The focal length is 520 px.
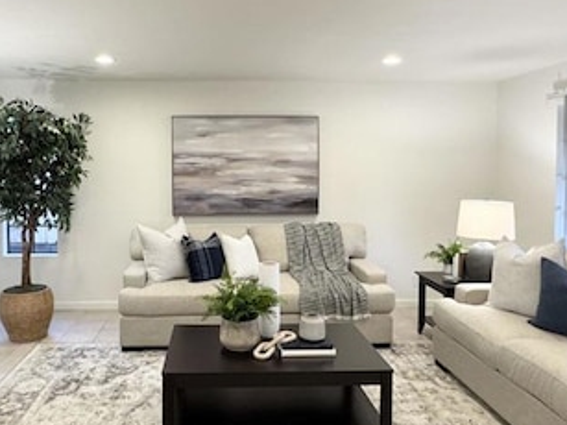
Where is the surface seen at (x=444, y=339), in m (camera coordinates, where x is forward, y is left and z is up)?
(3.85, -1.10, -0.87)

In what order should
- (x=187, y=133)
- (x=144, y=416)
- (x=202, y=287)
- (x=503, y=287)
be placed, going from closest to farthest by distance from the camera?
(x=144, y=416) < (x=503, y=287) < (x=202, y=287) < (x=187, y=133)

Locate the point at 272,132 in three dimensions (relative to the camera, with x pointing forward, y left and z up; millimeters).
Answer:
(5239, 140, 828)

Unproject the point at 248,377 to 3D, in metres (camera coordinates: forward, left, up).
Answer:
(2.68, 0.19, -0.83)

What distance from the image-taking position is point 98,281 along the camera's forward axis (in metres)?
5.19

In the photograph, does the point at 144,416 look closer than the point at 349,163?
Yes

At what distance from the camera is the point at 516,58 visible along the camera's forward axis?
4.32 m

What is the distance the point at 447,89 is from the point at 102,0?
155 inches

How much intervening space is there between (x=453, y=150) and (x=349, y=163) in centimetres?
109

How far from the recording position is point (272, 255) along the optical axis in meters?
4.94

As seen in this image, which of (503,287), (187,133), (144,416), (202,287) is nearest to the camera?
(144,416)

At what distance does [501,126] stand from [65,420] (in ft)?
15.8

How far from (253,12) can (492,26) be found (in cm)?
154

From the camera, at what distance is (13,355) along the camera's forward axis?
3888mm

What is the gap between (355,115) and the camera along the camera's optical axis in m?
5.42

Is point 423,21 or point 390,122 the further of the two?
point 390,122

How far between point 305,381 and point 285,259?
228cm

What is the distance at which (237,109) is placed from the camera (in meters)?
5.22

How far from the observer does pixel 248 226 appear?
5.24m

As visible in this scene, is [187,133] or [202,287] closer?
[202,287]

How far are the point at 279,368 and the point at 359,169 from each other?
312cm

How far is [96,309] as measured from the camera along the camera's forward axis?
519 centimetres

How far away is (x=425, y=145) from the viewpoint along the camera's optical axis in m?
5.56
